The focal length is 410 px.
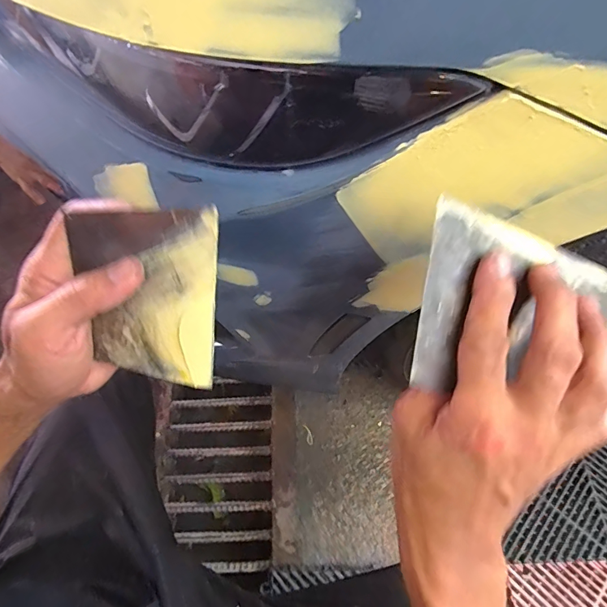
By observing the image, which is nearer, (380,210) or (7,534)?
(380,210)

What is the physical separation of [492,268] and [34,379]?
263 millimetres

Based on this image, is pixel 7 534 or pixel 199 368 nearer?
pixel 199 368

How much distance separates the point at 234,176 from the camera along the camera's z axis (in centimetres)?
30.6

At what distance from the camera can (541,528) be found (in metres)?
0.731

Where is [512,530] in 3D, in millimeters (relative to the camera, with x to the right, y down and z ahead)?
(369, 402, 723)

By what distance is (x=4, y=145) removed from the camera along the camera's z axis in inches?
31.87

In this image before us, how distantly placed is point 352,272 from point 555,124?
0.563 feet

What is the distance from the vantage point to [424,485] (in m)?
0.221

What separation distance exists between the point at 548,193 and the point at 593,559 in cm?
75.9

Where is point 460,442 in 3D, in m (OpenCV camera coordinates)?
(0.080, 0.071, 0.209)

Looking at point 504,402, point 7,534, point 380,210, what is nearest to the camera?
point 504,402

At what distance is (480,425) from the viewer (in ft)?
0.668

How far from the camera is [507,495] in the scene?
0.214 meters

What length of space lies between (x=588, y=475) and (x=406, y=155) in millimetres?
822

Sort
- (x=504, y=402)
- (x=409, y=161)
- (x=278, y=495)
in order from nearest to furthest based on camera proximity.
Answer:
(x=504, y=402), (x=409, y=161), (x=278, y=495)

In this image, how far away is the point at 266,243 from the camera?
33.3 centimetres

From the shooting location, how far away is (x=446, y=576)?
22.2 centimetres

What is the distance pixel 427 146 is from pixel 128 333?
22.1 cm

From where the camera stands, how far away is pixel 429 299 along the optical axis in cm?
22.1

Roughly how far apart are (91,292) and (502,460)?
0.234 m

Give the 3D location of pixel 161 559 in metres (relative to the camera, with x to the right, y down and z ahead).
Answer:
(-0.157, 0.282, 0.451)

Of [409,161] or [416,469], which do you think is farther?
[409,161]
